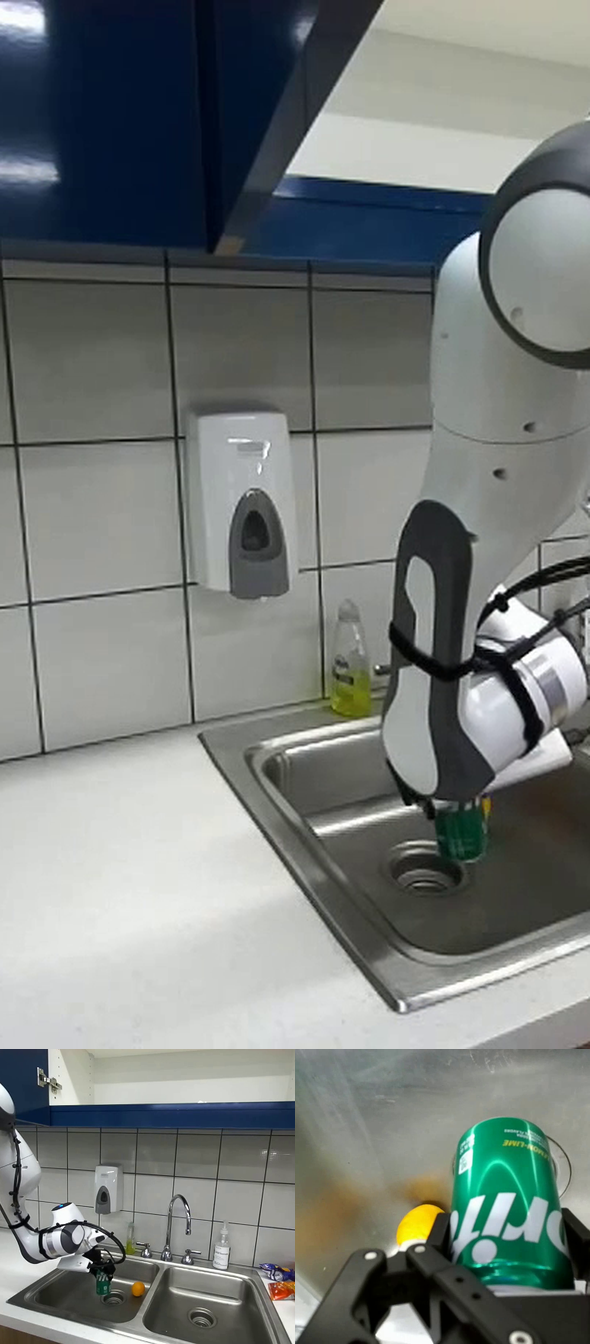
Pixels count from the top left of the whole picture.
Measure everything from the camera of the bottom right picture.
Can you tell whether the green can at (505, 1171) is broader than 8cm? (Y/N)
N
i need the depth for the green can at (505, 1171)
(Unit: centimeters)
About 13.3cm
